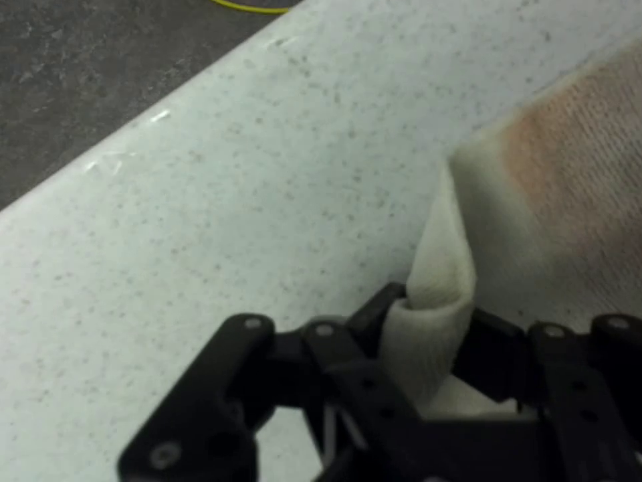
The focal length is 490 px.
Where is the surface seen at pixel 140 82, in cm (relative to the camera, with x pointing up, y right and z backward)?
(34.8, -39.7, -107.2)

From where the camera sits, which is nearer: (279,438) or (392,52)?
(279,438)

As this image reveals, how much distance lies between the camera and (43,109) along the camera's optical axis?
1110mm

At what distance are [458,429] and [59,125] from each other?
4.069 ft

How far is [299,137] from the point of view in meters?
0.173

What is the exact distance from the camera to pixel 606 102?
164 millimetres

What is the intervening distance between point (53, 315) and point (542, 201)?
0.197 m

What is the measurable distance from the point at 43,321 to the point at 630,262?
0.230m

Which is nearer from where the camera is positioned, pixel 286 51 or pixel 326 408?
pixel 326 408

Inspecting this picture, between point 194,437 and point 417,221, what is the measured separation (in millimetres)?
116

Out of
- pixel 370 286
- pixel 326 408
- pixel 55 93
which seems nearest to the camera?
pixel 326 408

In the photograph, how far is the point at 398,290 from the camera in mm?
153

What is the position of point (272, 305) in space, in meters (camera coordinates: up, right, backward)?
(-0.026, -0.019, -0.195)

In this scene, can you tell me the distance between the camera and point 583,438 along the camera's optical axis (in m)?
0.081

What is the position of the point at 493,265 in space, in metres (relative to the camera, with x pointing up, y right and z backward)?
(-0.009, 0.064, -0.184)

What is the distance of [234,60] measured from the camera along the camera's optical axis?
166 mm

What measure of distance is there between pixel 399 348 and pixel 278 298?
0.273ft

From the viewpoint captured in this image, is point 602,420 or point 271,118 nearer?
point 602,420

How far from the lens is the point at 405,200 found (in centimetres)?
17.7

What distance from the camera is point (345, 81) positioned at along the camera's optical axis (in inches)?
6.52

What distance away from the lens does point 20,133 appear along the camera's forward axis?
3.714ft

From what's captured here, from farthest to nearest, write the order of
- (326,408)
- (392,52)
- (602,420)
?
(392,52) → (326,408) → (602,420)
